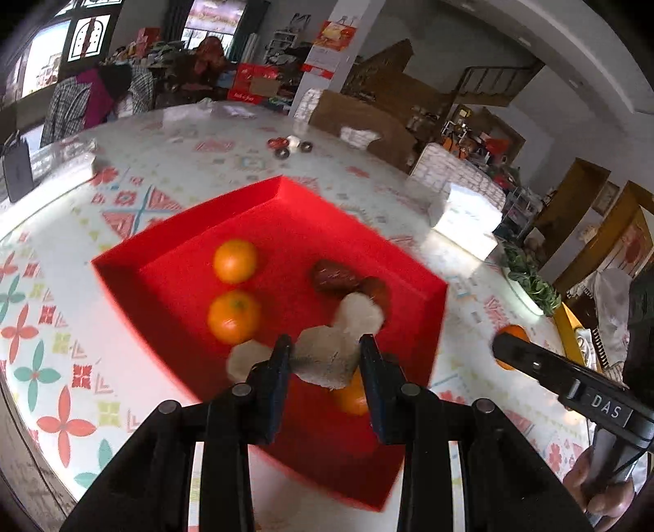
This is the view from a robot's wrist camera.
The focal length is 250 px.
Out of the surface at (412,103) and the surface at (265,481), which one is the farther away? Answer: The surface at (412,103).
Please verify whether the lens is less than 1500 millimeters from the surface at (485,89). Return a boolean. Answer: False
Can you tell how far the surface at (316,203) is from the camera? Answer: Approximately 277 millimeters.
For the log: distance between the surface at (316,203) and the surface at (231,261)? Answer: Approximately 138 millimeters.
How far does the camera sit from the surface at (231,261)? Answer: Approximately 174 millimeters.
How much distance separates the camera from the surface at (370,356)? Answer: Approximately 96 millimeters.
